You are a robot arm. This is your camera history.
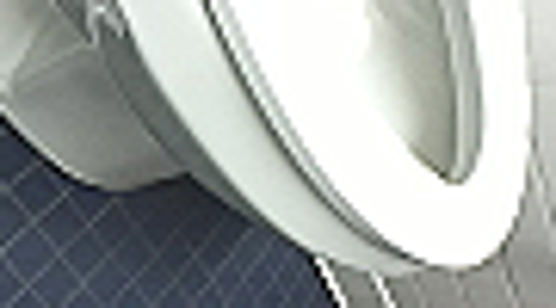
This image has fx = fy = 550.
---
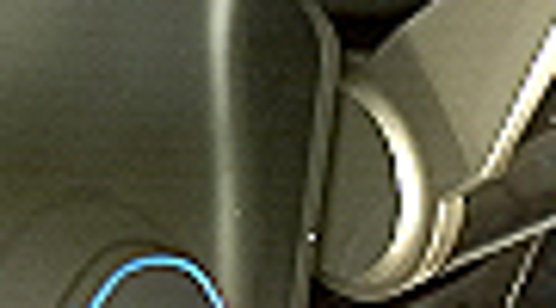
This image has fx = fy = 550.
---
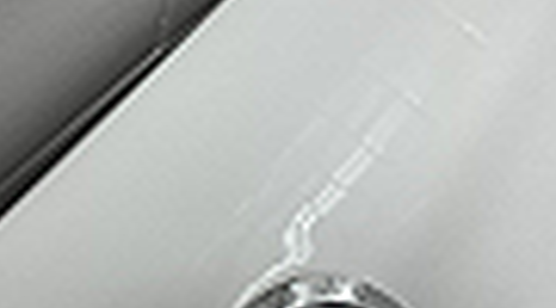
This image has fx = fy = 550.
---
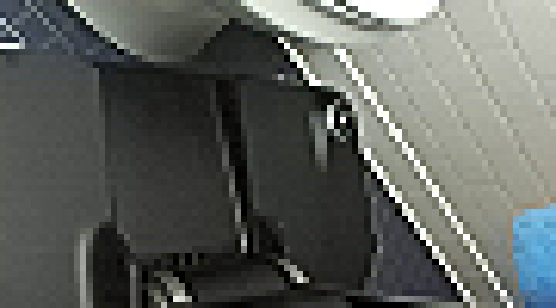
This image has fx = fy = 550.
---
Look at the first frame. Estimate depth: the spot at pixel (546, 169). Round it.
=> Around 52cm.
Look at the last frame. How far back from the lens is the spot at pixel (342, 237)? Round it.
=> 77cm.
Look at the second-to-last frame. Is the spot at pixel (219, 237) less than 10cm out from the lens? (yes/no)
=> No.
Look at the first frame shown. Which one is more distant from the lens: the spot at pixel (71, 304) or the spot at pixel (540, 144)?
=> The spot at pixel (71, 304).
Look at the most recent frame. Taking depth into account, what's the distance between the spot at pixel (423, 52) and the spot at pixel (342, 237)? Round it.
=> Around 41cm, point to point.
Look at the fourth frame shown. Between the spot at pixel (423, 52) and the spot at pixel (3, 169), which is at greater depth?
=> It would be the spot at pixel (423, 52).
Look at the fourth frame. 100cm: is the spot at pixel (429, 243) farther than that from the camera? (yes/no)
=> Yes.
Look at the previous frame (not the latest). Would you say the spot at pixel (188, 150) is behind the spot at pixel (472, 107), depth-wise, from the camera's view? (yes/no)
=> No.
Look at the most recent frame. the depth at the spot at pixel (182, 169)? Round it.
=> About 68cm.
